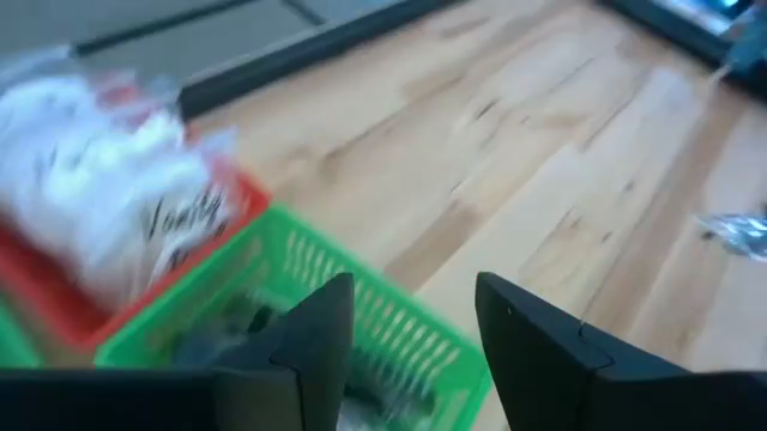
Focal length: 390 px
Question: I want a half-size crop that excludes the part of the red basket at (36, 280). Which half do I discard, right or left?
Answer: Left.

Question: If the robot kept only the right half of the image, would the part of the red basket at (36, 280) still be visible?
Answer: No.

